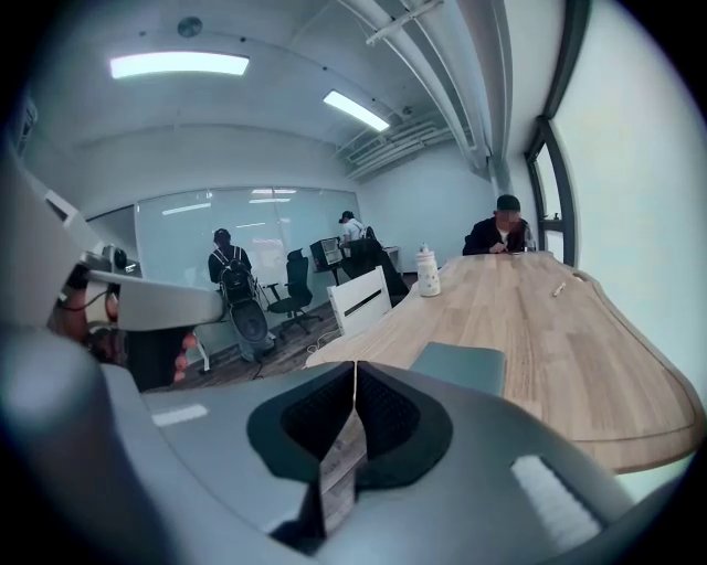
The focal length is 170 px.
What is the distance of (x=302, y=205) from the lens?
2.972 m

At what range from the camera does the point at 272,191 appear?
2.543 metres

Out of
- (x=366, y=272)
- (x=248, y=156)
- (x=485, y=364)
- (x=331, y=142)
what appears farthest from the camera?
(x=331, y=142)

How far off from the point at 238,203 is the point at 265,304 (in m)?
1.641

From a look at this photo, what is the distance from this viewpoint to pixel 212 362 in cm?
160.5

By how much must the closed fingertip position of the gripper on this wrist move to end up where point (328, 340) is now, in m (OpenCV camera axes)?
(-0.313, 0.671, 1.740)

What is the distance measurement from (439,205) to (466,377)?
351.5 cm

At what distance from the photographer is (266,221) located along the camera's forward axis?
98.85 inches

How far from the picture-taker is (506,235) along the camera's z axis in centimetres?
101.7

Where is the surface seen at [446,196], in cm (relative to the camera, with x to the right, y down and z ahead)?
(175.9, -158.1, 281.6)

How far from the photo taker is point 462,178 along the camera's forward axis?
2.507 m

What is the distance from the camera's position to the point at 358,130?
2648 millimetres

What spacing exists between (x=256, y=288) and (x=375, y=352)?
1.698 meters

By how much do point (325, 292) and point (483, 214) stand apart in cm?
332.5

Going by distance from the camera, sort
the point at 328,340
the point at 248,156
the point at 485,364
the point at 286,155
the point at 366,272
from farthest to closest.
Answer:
1. the point at 286,155
2. the point at 248,156
3. the point at 328,340
4. the point at 366,272
5. the point at 485,364

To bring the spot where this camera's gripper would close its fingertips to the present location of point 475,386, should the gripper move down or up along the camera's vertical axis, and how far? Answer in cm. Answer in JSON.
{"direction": "down", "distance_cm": 10.6}

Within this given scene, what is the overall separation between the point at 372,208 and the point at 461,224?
83.23 inches

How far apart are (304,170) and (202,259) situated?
244.2 centimetres

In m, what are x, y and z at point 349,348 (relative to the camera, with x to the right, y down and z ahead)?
(-0.016, 0.174, 0.394)

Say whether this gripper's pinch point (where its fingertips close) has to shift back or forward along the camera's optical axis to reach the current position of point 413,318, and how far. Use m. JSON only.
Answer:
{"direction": "forward", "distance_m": 0.361}

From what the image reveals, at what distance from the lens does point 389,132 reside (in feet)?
8.500

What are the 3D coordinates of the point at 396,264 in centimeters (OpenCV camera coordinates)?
(97.5, -34.0, 400.3)

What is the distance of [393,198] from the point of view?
3.556 metres

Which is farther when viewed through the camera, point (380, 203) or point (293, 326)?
point (380, 203)

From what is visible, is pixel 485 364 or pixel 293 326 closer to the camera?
pixel 485 364

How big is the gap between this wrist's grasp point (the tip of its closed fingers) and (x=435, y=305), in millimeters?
491
